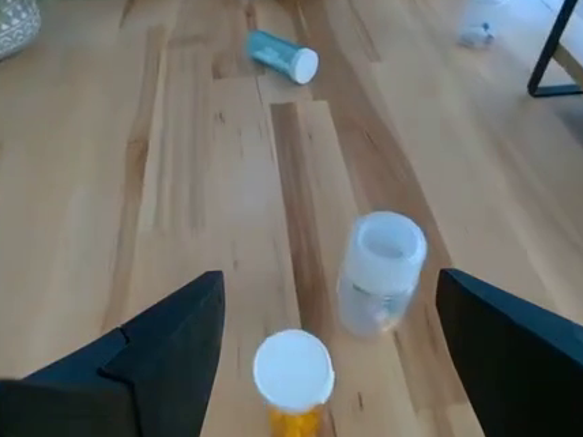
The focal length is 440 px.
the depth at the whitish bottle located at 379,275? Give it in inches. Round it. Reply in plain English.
From the viewpoint of this photo, the whitish bottle located at 379,275 is 7 in away.
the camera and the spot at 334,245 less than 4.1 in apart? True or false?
false
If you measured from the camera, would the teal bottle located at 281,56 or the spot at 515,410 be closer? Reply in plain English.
Between the teal bottle located at 281,56 and the spot at 515,410, the one closer to the camera is the spot at 515,410.
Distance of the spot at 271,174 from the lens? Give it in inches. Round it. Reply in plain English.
The spot at 271,174 has a depth from the camera of 11 in.
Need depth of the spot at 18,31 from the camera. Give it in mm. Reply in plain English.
The range from the camera to the spot at 18,31 is 364 mm.
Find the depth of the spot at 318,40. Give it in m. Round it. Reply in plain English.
Relative to the camera, the spot at 318,40 sits at a depth of 0.40 m.
